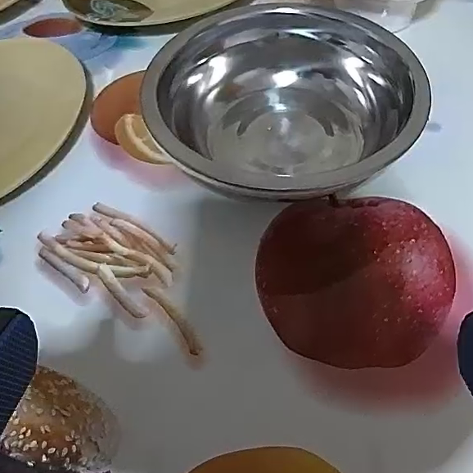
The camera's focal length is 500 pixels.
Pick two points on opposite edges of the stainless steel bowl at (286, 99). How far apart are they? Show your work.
Physical size ≈ 12.7 cm
Opposite edges: (141, 101), (430, 101)
Apparent size = 430 − 141 = 289 px
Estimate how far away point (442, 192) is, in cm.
22.3
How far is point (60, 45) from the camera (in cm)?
29.6
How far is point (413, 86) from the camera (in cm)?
21.5
